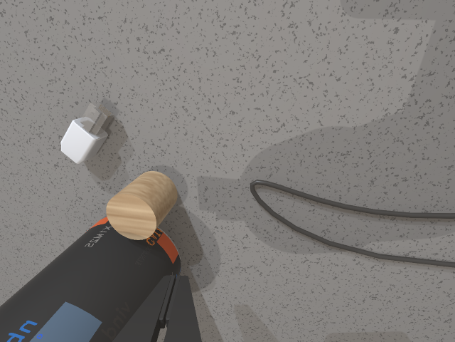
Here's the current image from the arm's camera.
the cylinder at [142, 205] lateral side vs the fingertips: Left.
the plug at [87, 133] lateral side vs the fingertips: Left.
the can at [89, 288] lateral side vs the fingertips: Left.
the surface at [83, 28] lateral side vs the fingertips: Left.
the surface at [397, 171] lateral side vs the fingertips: Right.
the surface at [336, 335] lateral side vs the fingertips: Right.
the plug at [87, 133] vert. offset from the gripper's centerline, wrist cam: Up: 0.063 m.
